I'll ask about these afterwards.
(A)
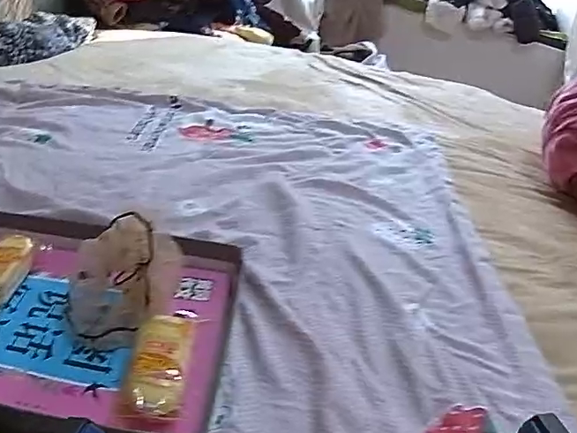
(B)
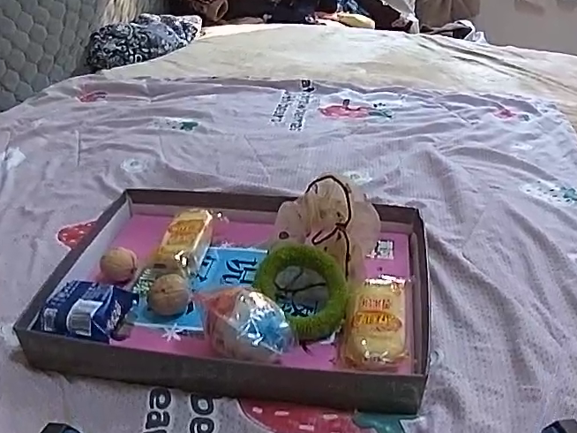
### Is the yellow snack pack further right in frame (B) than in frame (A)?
yes

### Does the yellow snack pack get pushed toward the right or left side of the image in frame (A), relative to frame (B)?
left

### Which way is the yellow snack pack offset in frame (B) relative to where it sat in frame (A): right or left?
right

